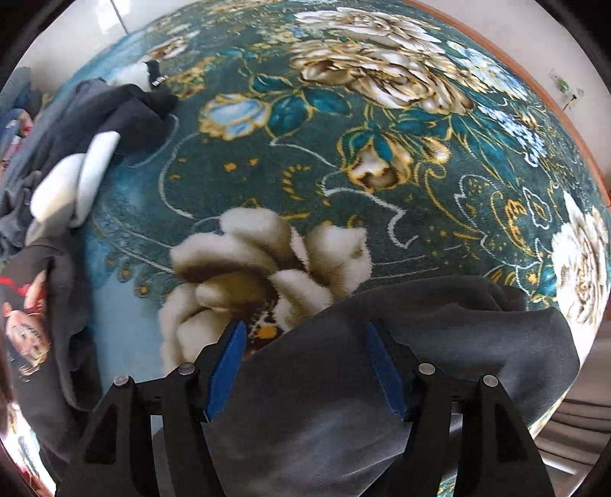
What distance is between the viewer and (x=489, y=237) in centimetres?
14.5

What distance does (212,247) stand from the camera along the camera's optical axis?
0.156m

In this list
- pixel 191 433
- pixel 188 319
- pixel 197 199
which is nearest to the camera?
pixel 191 433

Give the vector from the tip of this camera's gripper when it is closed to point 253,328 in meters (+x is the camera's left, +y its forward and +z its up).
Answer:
(0.033, 0.012, -0.004)

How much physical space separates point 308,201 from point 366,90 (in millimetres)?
151

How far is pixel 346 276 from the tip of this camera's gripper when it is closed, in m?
0.042

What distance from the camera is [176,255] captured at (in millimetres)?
156

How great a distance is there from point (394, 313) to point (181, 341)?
13.9 centimetres

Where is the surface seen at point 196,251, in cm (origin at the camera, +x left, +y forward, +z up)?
(7.7, 15.6, 0.9)

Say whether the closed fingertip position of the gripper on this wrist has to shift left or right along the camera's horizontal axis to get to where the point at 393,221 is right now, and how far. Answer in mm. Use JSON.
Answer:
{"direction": "right", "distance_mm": 60}

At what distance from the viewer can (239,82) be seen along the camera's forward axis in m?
0.201

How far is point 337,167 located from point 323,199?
3.0cm

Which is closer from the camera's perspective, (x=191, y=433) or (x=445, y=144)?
(x=191, y=433)

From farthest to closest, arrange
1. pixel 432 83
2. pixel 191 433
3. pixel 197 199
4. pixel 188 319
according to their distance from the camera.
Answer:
pixel 432 83 → pixel 197 199 → pixel 188 319 → pixel 191 433

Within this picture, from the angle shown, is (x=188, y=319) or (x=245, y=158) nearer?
(x=188, y=319)

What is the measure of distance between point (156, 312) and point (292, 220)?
0.121 m

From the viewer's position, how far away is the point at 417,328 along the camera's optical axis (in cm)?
11.9

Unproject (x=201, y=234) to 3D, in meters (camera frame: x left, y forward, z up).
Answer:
(0.075, 0.159, 0.021)

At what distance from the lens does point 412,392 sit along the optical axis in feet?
0.225

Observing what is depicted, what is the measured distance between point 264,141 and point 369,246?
12.0 cm

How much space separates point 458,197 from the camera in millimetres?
154

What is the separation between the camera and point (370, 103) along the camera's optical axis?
0.600 ft

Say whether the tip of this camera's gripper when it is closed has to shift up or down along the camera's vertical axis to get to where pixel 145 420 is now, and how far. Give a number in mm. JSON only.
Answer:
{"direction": "down", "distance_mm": 19}

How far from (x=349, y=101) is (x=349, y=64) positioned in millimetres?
87

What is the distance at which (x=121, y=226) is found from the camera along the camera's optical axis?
0.167m

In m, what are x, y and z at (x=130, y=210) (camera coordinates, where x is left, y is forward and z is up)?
(0.162, 0.170, 0.049)
